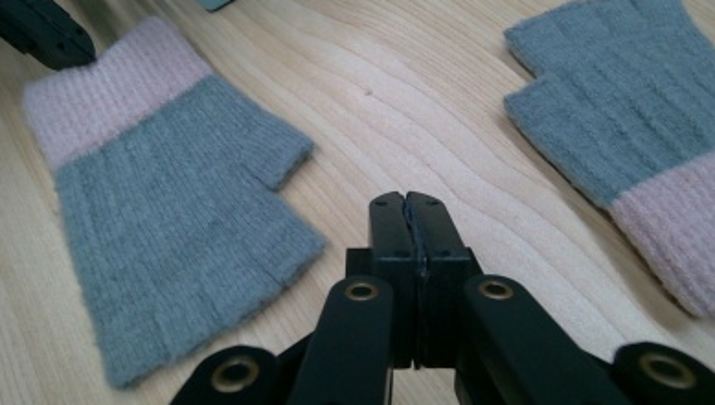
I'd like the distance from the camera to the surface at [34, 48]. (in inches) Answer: about 7.8 inches
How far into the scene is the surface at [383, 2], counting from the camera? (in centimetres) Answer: about 22.3 centimetres
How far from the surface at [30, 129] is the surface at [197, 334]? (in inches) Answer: about 5.8 inches
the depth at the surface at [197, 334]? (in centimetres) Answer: about 15.0 centimetres
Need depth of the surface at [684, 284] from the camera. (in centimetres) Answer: about 13.5 centimetres
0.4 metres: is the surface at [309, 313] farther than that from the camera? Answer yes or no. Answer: no
